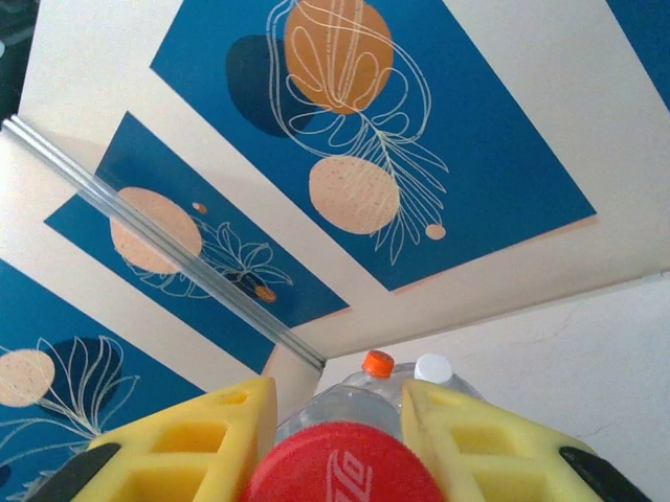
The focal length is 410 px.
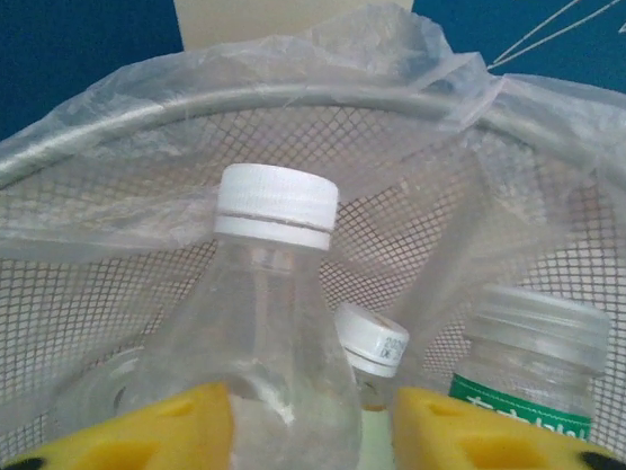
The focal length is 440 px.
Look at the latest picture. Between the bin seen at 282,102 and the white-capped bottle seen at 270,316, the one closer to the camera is the white-capped bottle.
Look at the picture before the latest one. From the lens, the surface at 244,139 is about 28.3 inches away.
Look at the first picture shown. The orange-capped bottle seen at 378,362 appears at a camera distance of 16.5 inches.
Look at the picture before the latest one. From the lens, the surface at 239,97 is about 26.0 inches away.
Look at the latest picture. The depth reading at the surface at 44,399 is 6.5 inches.
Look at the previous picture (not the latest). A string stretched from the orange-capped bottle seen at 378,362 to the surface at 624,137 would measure 16.4 inches.
